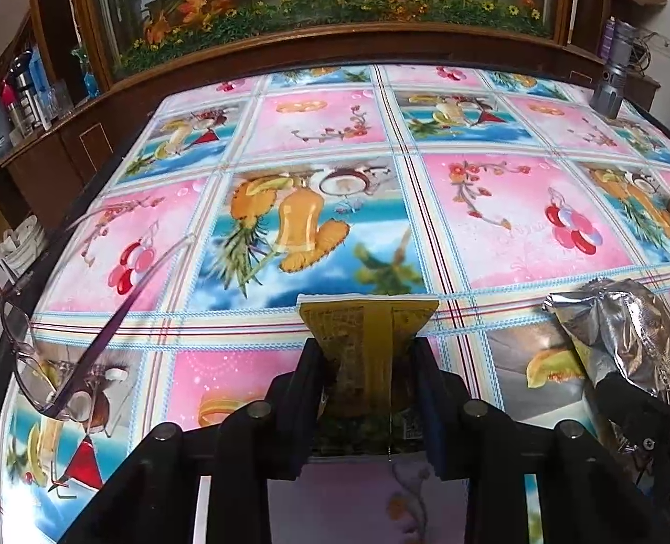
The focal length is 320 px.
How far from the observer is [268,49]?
2.837 feet

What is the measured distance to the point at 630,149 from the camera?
0.777 feet

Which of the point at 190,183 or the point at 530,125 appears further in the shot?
the point at 530,125

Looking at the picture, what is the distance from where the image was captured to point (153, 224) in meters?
0.21

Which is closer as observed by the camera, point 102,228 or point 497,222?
point 497,222

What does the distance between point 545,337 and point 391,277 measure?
0.08 m

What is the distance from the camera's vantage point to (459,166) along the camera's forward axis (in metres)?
0.22

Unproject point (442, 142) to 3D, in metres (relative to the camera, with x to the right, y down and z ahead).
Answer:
(0.087, -0.107, 0.241)

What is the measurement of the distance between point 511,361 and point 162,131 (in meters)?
0.40

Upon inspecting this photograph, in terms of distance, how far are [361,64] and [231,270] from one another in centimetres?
36.3

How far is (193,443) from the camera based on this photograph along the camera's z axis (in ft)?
0.23

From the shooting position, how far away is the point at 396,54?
915 mm

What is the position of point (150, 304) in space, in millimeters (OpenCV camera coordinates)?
(-108, 19, 166)

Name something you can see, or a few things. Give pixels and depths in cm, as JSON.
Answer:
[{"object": "silver packet", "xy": [631, 329], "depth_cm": 9.1}, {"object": "yellow snack packet", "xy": [366, 319], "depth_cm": 10.9}]

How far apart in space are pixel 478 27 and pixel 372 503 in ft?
4.39

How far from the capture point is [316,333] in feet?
0.37

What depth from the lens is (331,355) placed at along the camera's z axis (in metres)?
0.11

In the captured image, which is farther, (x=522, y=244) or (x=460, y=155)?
(x=460, y=155)
